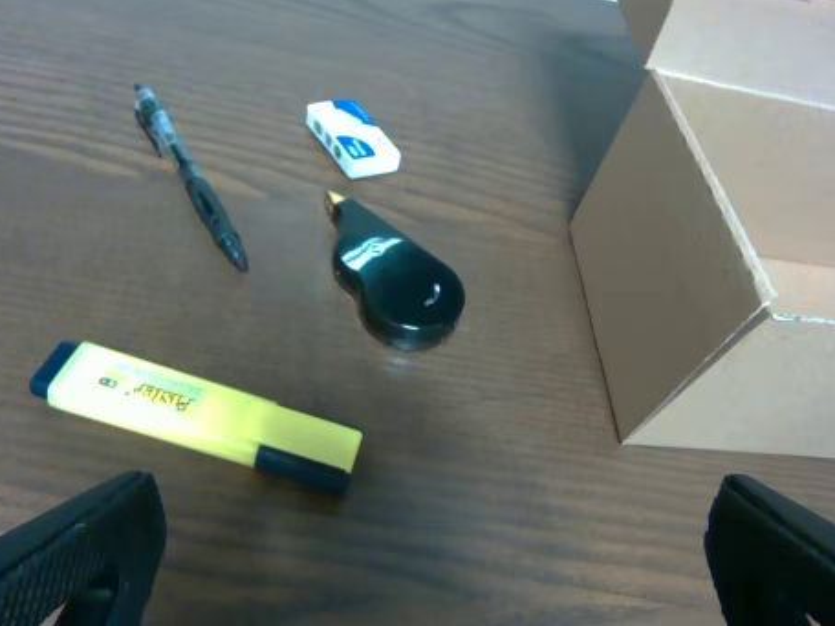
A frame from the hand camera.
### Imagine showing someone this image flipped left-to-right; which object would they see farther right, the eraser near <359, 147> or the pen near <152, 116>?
the pen

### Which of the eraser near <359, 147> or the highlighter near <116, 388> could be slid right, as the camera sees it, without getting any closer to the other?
the eraser

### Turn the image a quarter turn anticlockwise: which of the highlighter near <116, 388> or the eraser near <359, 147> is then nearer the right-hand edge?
the highlighter

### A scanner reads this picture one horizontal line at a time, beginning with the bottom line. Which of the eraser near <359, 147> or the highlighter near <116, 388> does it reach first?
the highlighter

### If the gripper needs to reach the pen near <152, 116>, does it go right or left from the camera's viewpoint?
left

